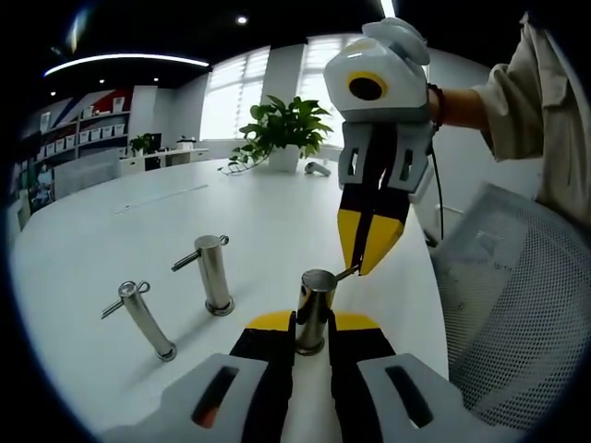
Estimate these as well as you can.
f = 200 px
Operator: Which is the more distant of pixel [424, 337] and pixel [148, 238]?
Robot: pixel [148, 238]
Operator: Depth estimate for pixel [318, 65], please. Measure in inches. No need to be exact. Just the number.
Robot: 81
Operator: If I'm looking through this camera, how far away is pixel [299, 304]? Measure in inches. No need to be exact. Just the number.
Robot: 4
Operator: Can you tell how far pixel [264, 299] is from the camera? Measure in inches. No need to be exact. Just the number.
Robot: 6
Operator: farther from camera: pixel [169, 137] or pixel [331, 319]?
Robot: pixel [169, 137]
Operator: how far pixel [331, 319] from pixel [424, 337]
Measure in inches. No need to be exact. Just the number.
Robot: 4
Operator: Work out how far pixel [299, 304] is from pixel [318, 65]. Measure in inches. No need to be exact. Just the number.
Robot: 119
